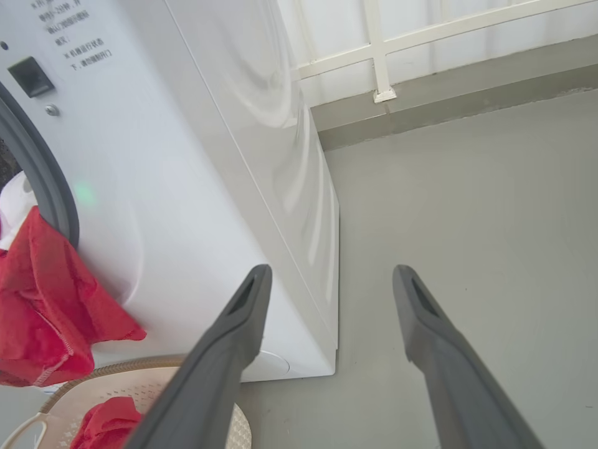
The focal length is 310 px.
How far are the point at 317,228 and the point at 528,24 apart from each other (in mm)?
1070

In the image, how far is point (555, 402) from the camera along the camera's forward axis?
32.8 centimetres

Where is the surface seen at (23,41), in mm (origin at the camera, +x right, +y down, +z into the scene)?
(-173, -115, 204)

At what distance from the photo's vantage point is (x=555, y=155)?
0.667 m

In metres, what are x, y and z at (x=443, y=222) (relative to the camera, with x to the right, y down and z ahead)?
(0.307, -0.003, 0.635)

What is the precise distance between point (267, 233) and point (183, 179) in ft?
0.312

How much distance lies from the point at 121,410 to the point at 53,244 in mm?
237

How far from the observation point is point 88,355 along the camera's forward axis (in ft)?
1.087

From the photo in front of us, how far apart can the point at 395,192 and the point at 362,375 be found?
47.6 cm

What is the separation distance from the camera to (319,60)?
3.461 ft

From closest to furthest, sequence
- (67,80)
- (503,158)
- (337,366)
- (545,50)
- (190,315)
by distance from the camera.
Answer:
(67,80), (190,315), (337,366), (503,158), (545,50)

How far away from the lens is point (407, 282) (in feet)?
0.299

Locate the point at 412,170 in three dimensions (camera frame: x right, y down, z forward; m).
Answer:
(0.308, -0.146, 0.824)

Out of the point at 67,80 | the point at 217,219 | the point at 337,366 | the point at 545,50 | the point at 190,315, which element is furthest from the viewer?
the point at 545,50

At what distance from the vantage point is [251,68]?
344 millimetres

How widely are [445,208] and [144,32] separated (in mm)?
637

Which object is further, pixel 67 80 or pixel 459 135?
pixel 459 135

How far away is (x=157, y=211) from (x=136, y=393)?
0.366 metres

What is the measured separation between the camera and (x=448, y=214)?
64.7cm

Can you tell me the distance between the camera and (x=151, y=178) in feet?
0.787

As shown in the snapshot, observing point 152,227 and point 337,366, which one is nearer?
point 152,227

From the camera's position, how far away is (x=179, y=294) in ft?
1.086

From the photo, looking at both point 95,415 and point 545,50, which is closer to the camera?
point 95,415
